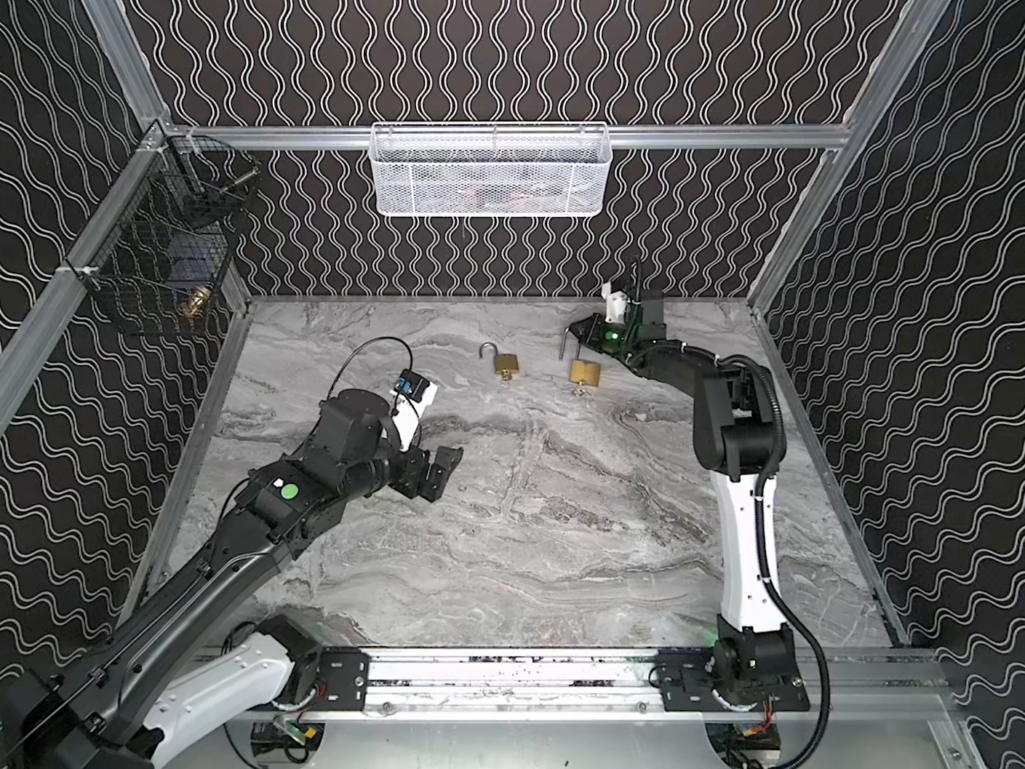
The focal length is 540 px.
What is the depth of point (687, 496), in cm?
93.9
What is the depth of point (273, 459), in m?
0.983
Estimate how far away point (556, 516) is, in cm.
91.4
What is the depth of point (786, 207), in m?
1.086
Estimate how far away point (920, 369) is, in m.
0.800
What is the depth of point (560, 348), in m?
1.131
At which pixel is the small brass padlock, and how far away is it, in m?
(505, 365), 1.110 m
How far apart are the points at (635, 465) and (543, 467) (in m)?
0.166
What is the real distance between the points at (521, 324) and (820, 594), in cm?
70.6
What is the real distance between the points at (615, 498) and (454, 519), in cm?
27.9
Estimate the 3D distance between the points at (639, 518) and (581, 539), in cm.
10.9
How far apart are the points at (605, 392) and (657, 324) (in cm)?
19.2
